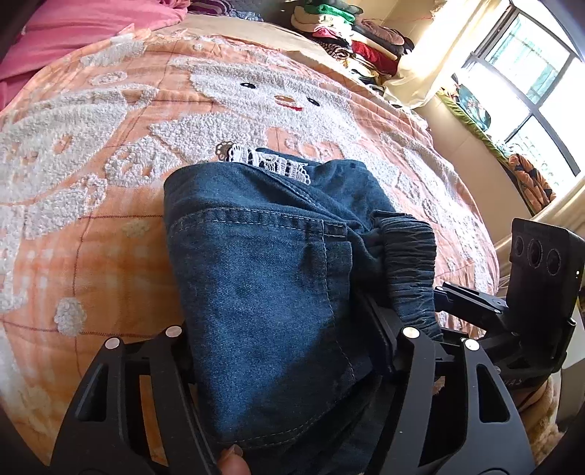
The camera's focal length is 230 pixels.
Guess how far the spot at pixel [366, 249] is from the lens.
0.119 metres
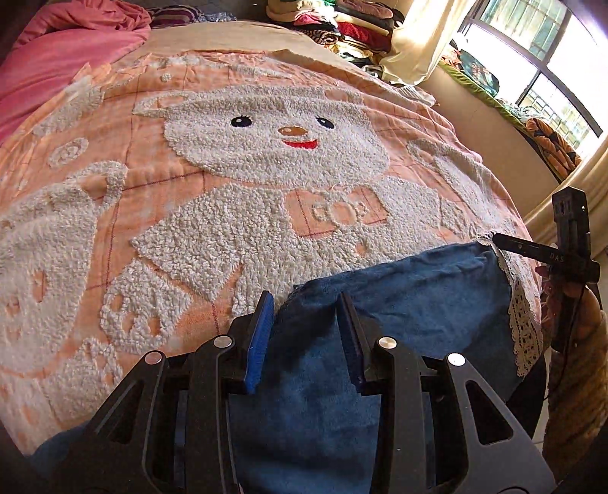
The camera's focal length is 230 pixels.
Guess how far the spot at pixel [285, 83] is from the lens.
0.324 metres
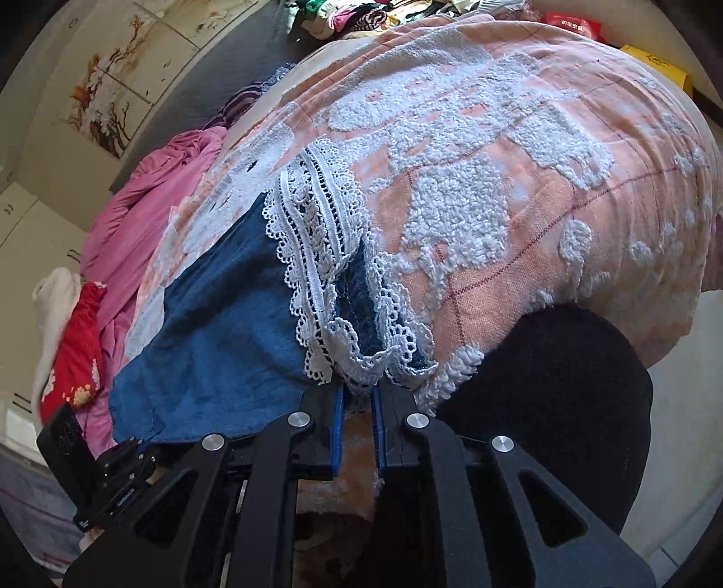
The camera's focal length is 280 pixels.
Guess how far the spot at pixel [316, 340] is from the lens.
0.139 metres
